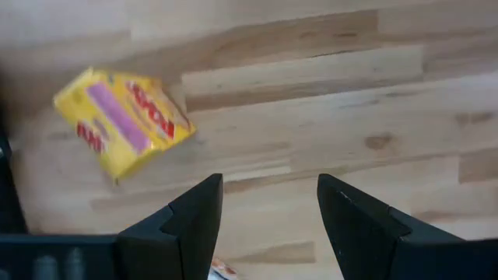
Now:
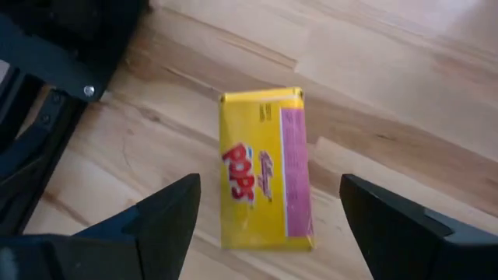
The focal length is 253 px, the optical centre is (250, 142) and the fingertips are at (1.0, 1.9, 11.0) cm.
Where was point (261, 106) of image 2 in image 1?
[71, 95]
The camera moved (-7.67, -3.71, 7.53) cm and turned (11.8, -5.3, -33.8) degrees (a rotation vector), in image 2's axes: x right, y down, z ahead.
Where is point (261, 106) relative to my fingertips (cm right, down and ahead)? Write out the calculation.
Match in image 1: (71, 95)
Lens distortion: small
Without the rotation = (71, 95) rotated by (-11.8, 5.3, 33.8) degrees = (147, 70)
Parallax in x = 147 - 261 = -114 px
Pixels from centre = 147 - 250 = -103 px
Depth = (focal length · move right - pixels from centre · move ahead) / parallax = (253 · (-7.67) - (-103) · 7.53) / (-114) = (-1940.51 - (-775.59)) / (-114) = -1164.92 / (-114) = 10.2 cm
Right of the camera = (x - centre x) · depth / focal length = (261 - 250) · 10.2 / 253 = 0.4 cm
Down from the camera = (y - centre y) · depth / focal length = (106 - 142) · 10.2 / 253 = -1.5 cm
From the fingertips = (right, down, depth) - fingertips = (0.4, -1.5, 10.2) - (1.0, 1.9, 11.0) = (-0.6, -3.4, -0.8) cm
Between the fingers? no
